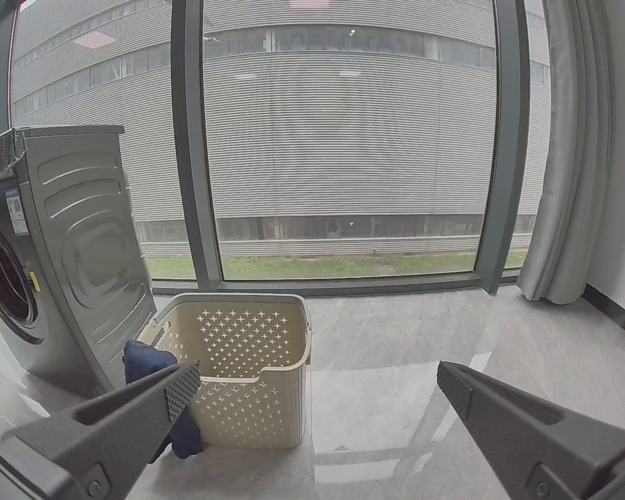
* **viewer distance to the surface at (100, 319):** 0.60 m.
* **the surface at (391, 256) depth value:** 1.30 m.
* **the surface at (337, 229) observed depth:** 1.24 m.
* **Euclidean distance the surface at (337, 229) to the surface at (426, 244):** 0.49 m.
